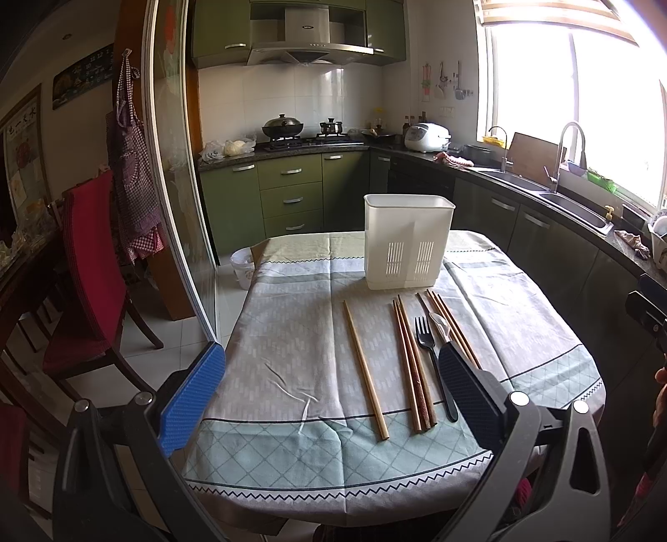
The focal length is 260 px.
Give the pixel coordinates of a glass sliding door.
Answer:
[175,188]

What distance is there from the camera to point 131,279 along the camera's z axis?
1.609 meters

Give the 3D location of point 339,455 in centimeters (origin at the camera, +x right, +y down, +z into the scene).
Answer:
(0.8, 19.1, 21.9)

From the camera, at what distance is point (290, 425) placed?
25.1 centimetres

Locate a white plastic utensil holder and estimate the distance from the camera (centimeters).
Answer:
(409, 242), 39.9 centimeters

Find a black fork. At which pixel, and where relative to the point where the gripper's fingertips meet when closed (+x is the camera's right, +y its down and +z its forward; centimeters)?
[432,359], offset (13.8, 8.3, 18.9)

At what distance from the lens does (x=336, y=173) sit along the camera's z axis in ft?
6.026

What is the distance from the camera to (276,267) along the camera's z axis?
1.722 feet

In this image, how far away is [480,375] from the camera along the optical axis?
79 mm

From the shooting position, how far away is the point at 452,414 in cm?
24.6

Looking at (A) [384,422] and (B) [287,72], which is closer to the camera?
(A) [384,422]

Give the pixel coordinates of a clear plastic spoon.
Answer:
(440,323)

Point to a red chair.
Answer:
(90, 267)

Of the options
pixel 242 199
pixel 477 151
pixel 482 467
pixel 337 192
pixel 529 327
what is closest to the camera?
pixel 482 467

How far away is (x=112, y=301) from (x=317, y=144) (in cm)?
164.9

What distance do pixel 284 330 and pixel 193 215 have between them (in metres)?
1.211

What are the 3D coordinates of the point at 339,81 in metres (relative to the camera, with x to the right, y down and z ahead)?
(0.076, -1.788, 1.899)

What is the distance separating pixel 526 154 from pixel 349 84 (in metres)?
1.701

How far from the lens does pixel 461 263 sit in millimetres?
520

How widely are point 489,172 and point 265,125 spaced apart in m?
1.573

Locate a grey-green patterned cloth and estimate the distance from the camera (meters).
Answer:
(292,334), 0.373 meters

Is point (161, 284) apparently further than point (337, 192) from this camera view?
No

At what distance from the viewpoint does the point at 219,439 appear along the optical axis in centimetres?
22.7
